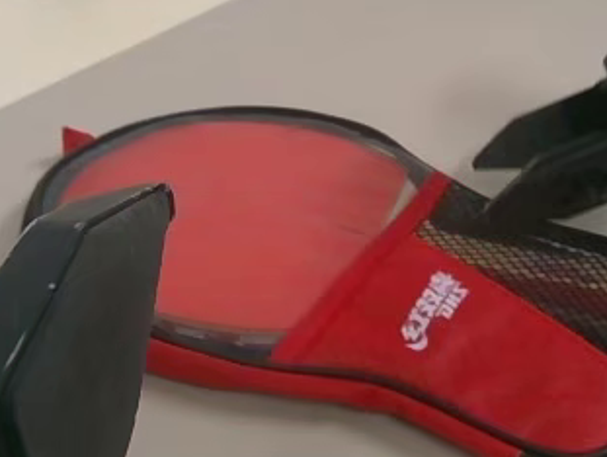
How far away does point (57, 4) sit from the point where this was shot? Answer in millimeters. 642 millimeters.
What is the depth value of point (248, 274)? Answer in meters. 0.342 meters.
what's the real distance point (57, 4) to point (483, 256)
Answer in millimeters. 458 millimeters.
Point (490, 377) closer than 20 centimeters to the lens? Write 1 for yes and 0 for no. 0
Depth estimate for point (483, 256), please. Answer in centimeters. 34.4 centimeters.
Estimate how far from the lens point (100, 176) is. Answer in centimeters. 39.9 centimeters.
